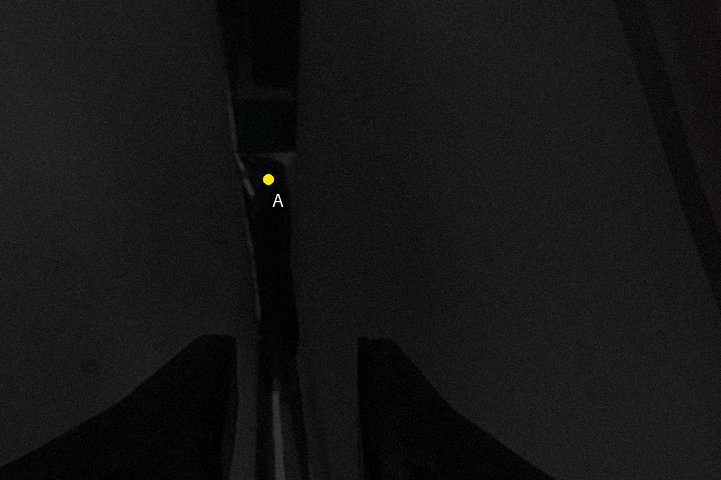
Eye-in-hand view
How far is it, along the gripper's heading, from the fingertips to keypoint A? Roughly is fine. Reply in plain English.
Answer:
About 25 mm along the axis.
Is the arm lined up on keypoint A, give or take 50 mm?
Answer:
Yes
